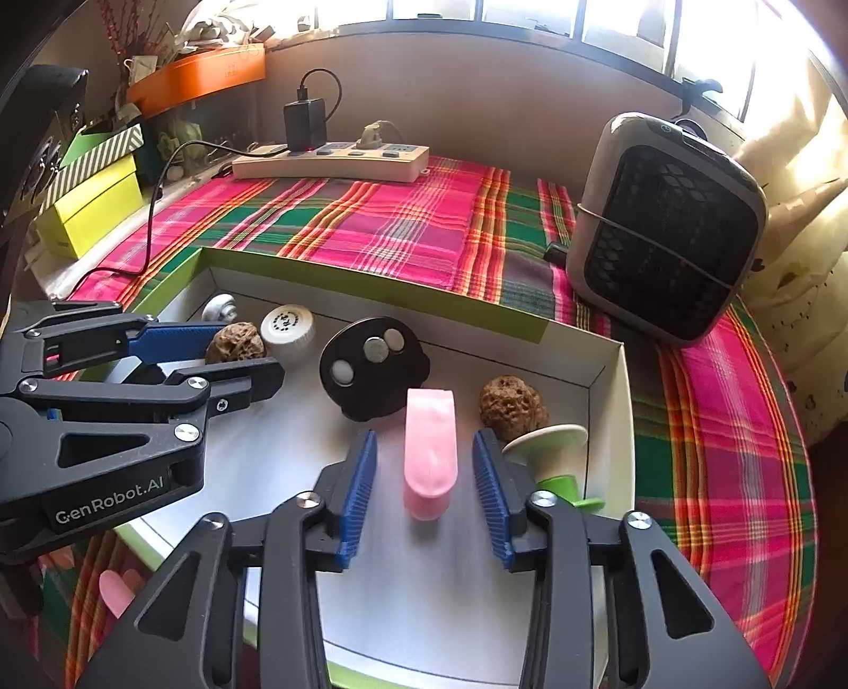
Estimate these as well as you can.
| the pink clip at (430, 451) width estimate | 18 mm |
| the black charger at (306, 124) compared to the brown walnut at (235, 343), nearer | The brown walnut |
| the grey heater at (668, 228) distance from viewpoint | 130 mm |
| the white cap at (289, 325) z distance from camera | 144 mm |
